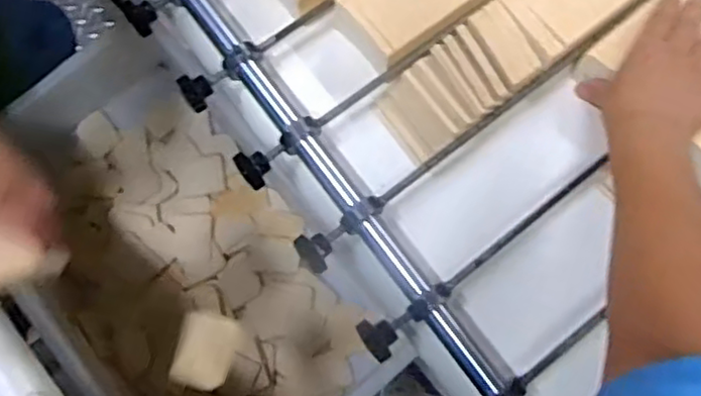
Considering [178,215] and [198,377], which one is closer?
[198,377]

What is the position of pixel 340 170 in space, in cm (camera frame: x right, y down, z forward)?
(-0.9, -2.5, 61.8)

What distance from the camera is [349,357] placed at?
3.340 ft

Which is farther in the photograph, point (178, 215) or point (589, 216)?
point (178, 215)

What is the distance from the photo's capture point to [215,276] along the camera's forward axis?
3.412 ft

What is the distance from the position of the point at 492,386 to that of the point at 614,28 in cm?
32.8

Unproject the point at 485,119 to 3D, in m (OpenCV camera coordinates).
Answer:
(0.118, -0.069, 0.617)

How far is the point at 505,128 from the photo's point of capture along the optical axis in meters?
0.649

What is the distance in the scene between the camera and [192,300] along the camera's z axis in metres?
1.023

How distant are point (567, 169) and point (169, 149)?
0.594 meters

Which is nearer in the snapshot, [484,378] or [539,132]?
[484,378]

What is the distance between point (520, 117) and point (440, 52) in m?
0.099

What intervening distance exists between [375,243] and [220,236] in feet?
1.723

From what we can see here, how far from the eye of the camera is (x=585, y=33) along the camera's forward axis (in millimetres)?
617

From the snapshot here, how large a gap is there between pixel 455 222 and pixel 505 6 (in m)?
0.199

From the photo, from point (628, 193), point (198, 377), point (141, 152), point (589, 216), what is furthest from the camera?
point (141, 152)

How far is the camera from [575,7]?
2.043ft

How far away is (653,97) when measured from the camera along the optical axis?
1.754ft

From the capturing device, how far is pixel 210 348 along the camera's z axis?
0.742 metres

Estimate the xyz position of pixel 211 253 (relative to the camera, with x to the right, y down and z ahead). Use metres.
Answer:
(-0.211, 0.083, 1.043)

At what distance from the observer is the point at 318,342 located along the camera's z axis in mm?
1022

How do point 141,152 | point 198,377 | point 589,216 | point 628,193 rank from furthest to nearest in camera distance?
point 141,152 > point 198,377 > point 589,216 > point 628,193

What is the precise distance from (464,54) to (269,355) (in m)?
0.580
